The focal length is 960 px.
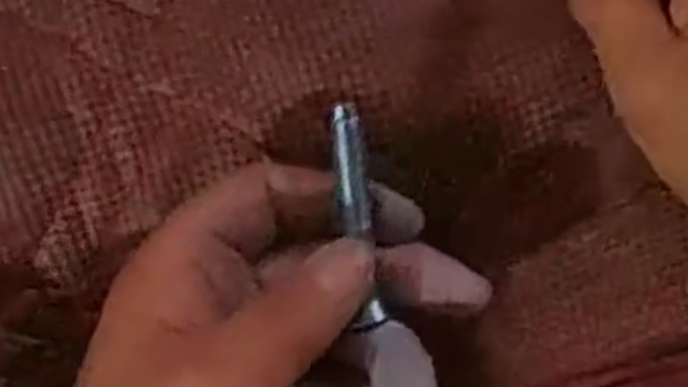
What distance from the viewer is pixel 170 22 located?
27.8cm

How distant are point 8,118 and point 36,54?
20 millimetres

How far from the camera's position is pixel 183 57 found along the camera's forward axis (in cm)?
27.7

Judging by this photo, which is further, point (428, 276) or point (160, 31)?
point (160, 31)

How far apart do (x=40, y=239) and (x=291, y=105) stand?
0.266ft

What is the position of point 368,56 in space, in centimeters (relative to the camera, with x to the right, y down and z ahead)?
(0.7, -4.0, 28.0)

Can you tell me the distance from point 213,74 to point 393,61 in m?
0.052

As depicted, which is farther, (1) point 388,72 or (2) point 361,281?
(1) point 388,72

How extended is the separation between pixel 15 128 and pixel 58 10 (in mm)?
36

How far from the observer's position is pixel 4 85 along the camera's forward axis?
276 millimetres

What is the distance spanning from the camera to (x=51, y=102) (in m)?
0.276

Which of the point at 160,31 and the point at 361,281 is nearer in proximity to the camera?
the point at 361,281

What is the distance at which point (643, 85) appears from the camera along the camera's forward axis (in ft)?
0.832

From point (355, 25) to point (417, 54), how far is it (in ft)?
0.065

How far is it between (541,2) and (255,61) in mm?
85

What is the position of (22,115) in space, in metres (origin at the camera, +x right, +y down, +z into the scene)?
(-0.091, -0.022, 0.275)

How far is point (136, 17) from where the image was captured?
0.913ft

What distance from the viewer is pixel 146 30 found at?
0.912 feet

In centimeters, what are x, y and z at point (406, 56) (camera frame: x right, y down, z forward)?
(1.8, -4.0, 28.0)

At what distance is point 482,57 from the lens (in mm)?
281

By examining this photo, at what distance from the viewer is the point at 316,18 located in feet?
0.919
